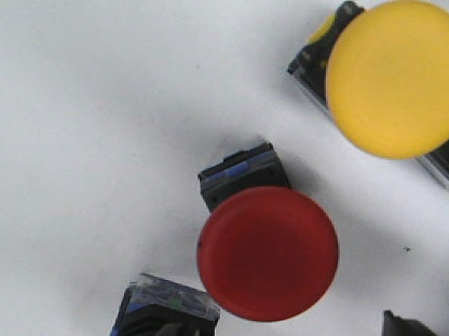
[request] Which side of centre would the yellow button at pixel column 402, row 69 appear on in a copy of this photo wrongly mirrored left-to-right twice, left or right?
[reply] right
[request] If a robot mixed up left and right and fetched what it thought was the left one of the red button at pixel column 268, row 248 and the yellow button at pixel column 402, row 69 in this image, which would it bring, the red button at pixel column 268, row 248 or the yellow button at pixel column 402, row 69?
[reply] the yellow button
